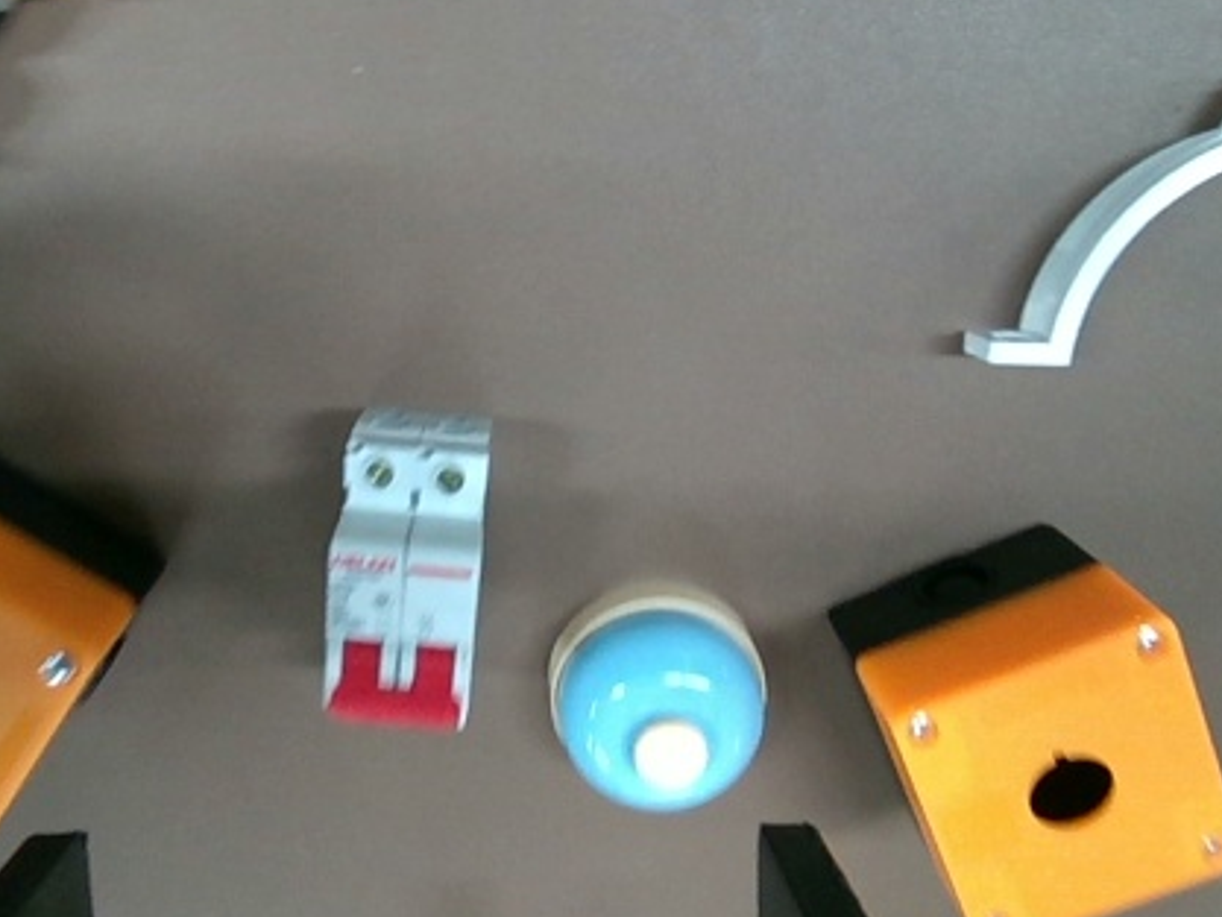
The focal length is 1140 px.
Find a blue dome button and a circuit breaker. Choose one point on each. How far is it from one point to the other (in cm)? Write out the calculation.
Blue dome button: pixel (657, 695), depth ~ 30.5 cm
Circuit breaker: pixel (414, 569), depth ~ 26.7 cm
Gap in the image plane ~ 7.3 cm
Depth gap = 30.5 - 26.7 = 3.8 cm
Straight-line distance = sqrt(gap in the image plane**2 + depth gap**2) = sqrt(7.3**2 + 3.8**2) = 8.2 cm
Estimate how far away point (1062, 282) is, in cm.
29.5
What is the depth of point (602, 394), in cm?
32.1
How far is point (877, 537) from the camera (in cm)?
33.2
